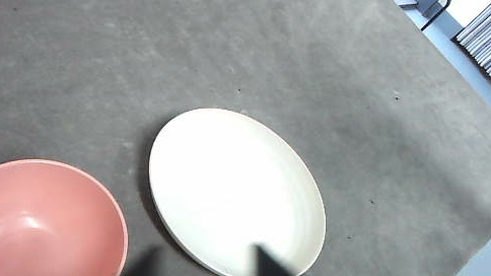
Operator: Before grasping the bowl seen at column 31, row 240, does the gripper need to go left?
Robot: yes
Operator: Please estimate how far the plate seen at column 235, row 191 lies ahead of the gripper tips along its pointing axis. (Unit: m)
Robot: The forward distance from the fingertips along the gripper's pointing direction to the plate seen at column 235, row 191 is 0.328 metres.
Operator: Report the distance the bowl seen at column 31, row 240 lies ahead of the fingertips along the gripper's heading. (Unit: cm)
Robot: Measured along the approach axis, the fingertips are short of the bowl seen at column 31, row 240 by 20.0 centimetres.
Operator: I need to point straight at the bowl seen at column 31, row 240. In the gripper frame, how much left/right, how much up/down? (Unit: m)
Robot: In the gripper's frame, pointing the fingers straight at the bowl seen at column 31, row 240 calls for a shift of 0.136 metres to the left and 0.120 metres down.
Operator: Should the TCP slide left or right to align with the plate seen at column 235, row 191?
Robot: Relative to my fingers, the plate seen at column 235, row 191 is on my right.
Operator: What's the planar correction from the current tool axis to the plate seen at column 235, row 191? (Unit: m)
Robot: In the gripper's frame, pointing the fingers straight at the plate seen at column 235, row 191 calls for a shift of 0.027 metres to the right and 0.140 metres down.
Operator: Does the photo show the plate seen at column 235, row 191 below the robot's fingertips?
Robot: No.
